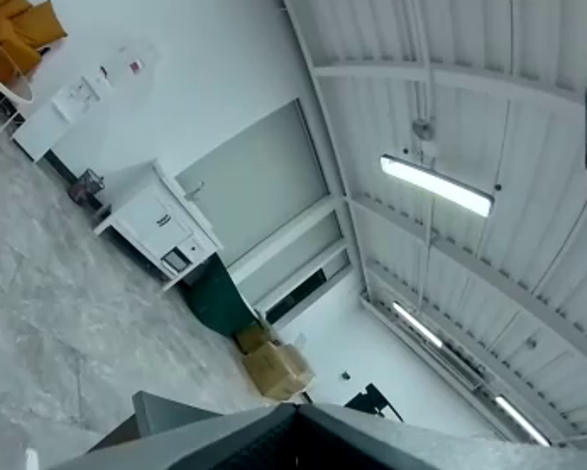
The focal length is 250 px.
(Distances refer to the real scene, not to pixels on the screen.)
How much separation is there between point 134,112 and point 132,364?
2.14 m

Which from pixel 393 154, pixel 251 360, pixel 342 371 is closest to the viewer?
pixel 393 154

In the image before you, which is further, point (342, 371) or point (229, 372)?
point (342, 371)

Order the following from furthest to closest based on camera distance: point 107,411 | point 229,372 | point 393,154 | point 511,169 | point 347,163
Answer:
point 347,163 → point 393,154 → point 229,372 → point 511,169 → point 107,411

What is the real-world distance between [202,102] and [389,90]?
1.81 meters

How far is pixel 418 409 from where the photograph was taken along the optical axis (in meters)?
4.05

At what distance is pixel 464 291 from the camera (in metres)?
3.04

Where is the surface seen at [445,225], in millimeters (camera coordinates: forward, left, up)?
(2742, -1765, 152)

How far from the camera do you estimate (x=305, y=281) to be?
4807mm

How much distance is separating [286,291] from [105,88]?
3775mm

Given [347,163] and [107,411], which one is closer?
[107,411]

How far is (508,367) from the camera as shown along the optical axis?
9.257 feet

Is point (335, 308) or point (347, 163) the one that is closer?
point (347, 163)

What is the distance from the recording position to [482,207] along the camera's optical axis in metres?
1.76

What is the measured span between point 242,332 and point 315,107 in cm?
325.9

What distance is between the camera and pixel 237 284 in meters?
3.91

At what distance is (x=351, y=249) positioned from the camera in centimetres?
490.9

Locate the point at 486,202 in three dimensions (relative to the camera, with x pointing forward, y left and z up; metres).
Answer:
(1.713, -1.472, 0.301)

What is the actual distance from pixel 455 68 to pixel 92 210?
3.27m

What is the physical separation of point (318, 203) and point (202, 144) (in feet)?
6.56

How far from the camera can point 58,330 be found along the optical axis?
877 millimetres

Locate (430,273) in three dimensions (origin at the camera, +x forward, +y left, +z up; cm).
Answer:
(351.1, -204.8, -52.1)

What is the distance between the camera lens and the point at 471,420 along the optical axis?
353.0 cm
